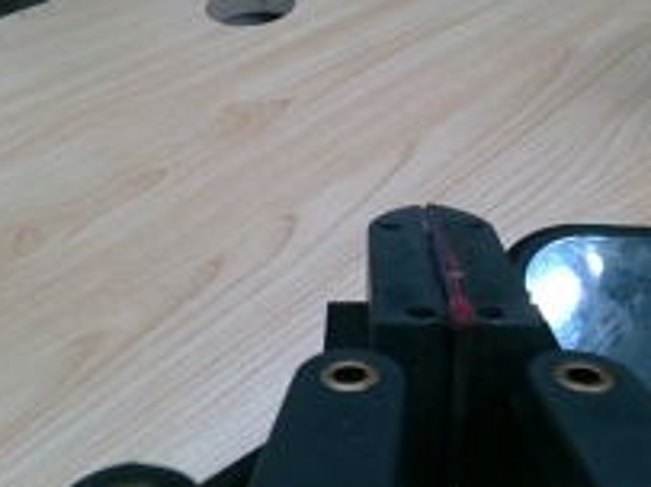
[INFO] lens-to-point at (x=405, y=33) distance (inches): 14.0
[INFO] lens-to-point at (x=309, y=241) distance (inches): 10.0
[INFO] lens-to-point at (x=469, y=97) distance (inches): 12.3
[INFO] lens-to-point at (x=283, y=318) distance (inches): 9.1
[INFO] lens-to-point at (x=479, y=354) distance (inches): 3.1
